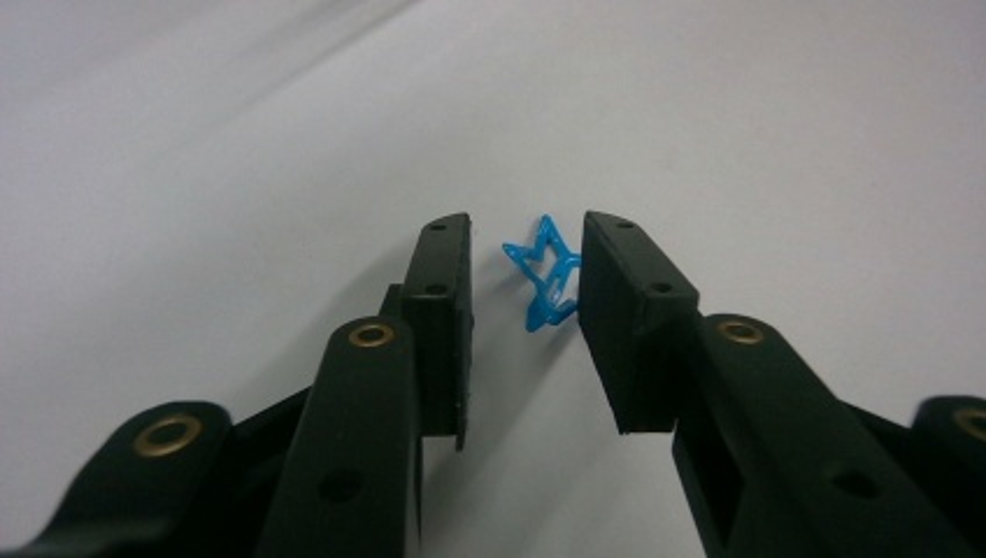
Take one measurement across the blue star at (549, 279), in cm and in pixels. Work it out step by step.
Actual span ≈ 2.3 cm
Edge pixels: (535, 230), (562, 321)
Span in the image = √((562 − 535)² + (321 − 230)²) = 95 px
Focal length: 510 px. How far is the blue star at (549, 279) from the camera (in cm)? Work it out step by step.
Depth = focal length × actual span / span in the image = 510 × 2.3 / 95 = 12.3 cm
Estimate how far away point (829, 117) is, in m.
0.16
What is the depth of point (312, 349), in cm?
10.5
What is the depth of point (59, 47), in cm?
11.8
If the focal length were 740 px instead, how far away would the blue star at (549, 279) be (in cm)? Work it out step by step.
Depth = focal length × actual span / span in the image = 740 × 2.3 / 95 = 17.9 cm
